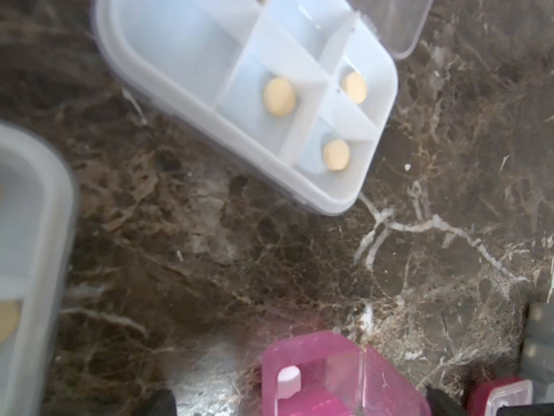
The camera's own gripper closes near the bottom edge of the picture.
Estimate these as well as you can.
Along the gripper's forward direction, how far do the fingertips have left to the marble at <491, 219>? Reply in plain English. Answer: The approach depth from the fingertips to the marble at <491, 219> is about 4.8 inches.
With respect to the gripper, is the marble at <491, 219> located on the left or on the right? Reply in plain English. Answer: To line up with the marble at <491, 219>, the gripper must shift right.
